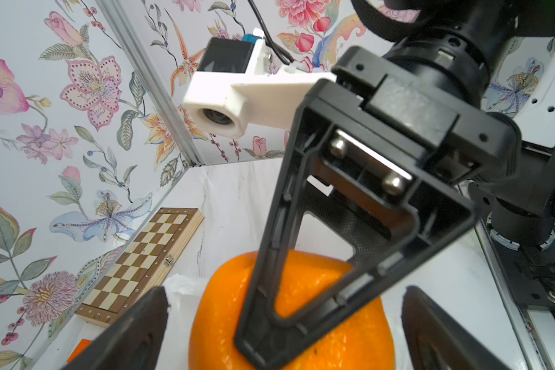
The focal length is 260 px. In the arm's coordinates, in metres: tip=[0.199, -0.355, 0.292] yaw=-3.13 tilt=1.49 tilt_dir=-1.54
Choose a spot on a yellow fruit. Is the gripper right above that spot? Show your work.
Yellow fruit: pixel (348, 362)
Going straight down, the gripper lands at: (282, 304)
Gap right in the image ≈ 0.020 m
Gap up in the image ≈ -0.017 m
Image right, in the arm's axes = (cos(yaw), sin(yaw)) = (cos(-3.13), sin(-3.13)) = (-1.000, -0.012)
Image up, in the arm's axes = (-sin(yaw), cos(yaw)) = (0.012, -1.000)
Move = gap right · image right + gap up · image up = 0.020 · (-1.000, -0.012) + (-0.017) · (0.012, -1.000) = (-0.020, 0.017) m
New position = tip + move = (0.199, -0.355) + (-0.020, 0.017) = (0.179, -0.338) m
Length of the move = √((-0.020)² + 0.017²) = 0.026 m
Lined up (within 0.02 m)? 0.026 ≥ 0.02, so no
